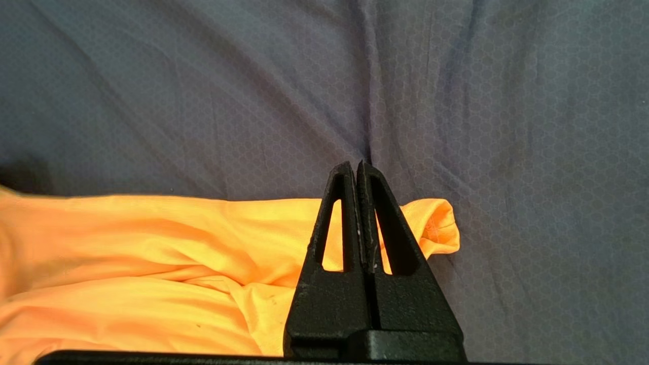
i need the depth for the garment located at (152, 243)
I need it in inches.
~9.9 in.
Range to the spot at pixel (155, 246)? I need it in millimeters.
~251 mm.
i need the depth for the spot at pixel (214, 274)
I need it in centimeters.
~24.9 cm.
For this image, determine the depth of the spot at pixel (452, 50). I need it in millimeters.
~236 mm.
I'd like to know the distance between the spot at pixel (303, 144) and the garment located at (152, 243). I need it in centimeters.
~14.2 cm.
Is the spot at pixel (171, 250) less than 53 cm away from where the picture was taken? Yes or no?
Yes.
